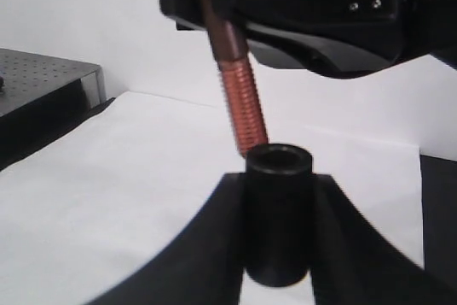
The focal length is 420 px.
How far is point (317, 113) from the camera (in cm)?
72.6
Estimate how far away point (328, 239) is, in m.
0.085
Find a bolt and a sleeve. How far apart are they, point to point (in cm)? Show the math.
Bolt: at (232, 72), depth ≈ 11.8 cm
Sleeve: at (278, 217), depth ≈ 10.1 cm
Difference in the image plane ≈ 3.8 cm
Depth difference = 11.8 - 10.1 = 1.7 cm
Total distance = sqrt(difference in the image plane^2 + depth difference^2) = sqrt(3.8^2 + 1.7^2) = 4.2 cm
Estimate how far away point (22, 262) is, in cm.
46.2
